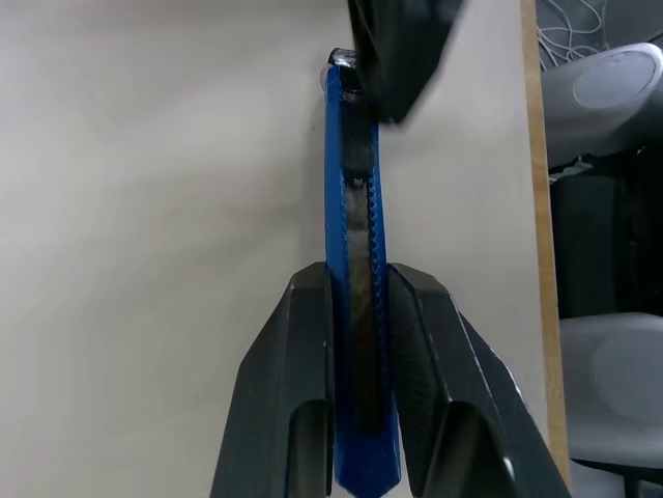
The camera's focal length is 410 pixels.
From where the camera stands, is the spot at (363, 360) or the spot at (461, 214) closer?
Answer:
spot at (363, 360)
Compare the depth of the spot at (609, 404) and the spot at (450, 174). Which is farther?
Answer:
spot at (609, 404)
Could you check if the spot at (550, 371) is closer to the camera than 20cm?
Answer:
yes
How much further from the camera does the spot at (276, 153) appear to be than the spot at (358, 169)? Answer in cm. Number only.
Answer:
2.2
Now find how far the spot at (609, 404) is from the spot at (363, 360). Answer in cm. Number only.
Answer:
25.9
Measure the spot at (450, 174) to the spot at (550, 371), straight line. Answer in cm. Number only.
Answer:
6.6
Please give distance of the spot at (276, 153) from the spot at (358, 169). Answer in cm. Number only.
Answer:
3.3
